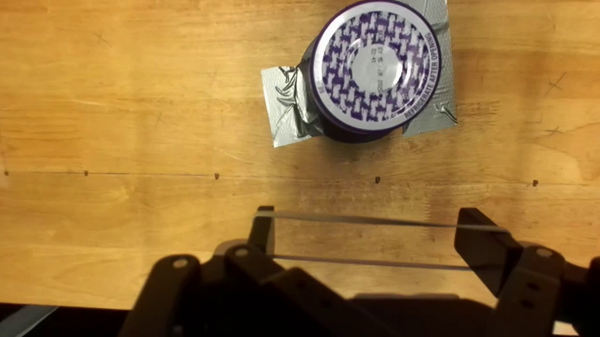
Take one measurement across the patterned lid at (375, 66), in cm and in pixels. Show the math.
Physical size ≈ 6.4 cm
Edges: (311, 66), (440, 66)
Apparent size = 440 - 311 = 129 px
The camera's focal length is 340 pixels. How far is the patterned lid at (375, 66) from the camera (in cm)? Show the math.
Distance = focal length × physical size / apparent size = 340 × 6.4 / 129 = 16.9 cm
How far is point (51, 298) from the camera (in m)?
0.372
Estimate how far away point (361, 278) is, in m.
0.339
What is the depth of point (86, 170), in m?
0.342
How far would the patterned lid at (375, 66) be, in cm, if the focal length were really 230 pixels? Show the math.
Distance = focal length × physical size / apparent size = 230 × 6.4 / 129 = 11.4 cm
